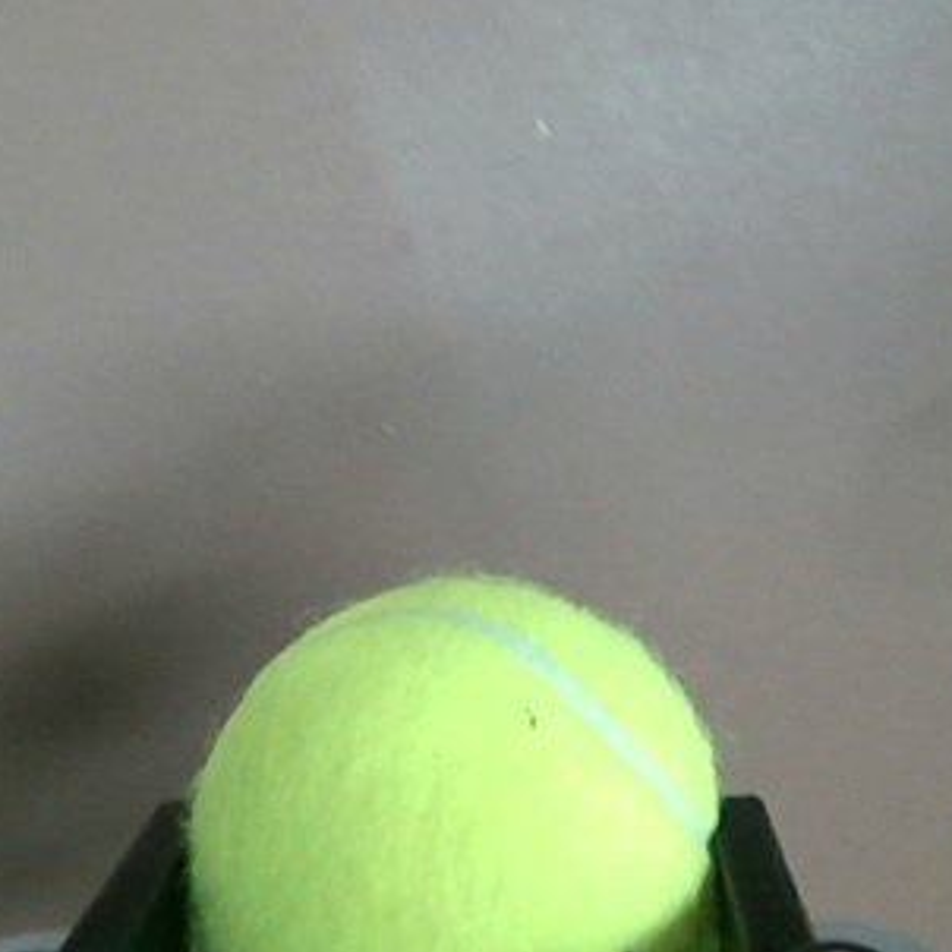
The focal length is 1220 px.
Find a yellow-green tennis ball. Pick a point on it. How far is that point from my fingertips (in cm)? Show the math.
Where the fingertips would meet: pixel (459, 846), depth ~ 16.4 cm
Yellow-green tennis ball: pixel (452, 805), depth ~ 12.1 cm
Ahead = object depth - fingertip depth = 12.1 - 16.4 = -4.3 cm
Right of the fingertips ~ 0.2 cm
Down from the fingertips ~ -2.0 cm
Distance = sqrt(ahead**2 + right**2 + down**2) = sqrt((-4.3)**2 + 0.2**2 + (-2.0)**2) = 4.7 cm
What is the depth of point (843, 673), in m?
0.42
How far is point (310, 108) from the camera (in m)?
0.38
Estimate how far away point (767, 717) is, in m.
0.42
